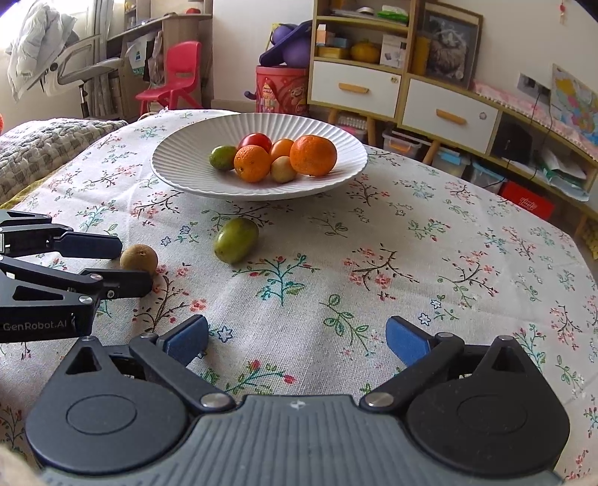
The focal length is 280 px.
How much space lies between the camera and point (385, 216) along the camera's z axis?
0.812ft

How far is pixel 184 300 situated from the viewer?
0.540 feet

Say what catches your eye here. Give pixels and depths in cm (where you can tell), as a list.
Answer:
- white ribbed plate (179, 168): 23.2 cm
- grey knitted blanket (45, 146)
- brown kiwi (139, 258): 16.2 cm
- red chair (172, 79): 118.7 cm
- green fruit (236, 239): 17.9 cm

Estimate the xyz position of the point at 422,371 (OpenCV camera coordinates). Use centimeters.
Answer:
(3.4, 3.2, 6.6)

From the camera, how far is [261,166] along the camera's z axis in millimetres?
245

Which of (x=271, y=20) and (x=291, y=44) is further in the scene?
(x=271, y=20)

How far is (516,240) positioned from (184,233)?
1.127 feet

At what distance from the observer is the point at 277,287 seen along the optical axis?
0.175m

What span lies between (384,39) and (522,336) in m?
1.188

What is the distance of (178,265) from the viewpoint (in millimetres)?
185

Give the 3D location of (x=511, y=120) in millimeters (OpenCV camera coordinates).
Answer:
(826, -514, 737)

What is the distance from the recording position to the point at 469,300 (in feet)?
0.587

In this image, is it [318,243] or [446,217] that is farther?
[446,217]

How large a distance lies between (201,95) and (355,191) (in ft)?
5.724

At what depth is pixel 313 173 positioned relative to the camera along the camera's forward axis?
23.3 centimetres

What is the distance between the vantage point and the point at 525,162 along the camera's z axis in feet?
2.586

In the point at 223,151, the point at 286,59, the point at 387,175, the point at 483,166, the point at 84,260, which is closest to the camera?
the point at 84,260

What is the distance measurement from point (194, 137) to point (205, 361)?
0.821ft
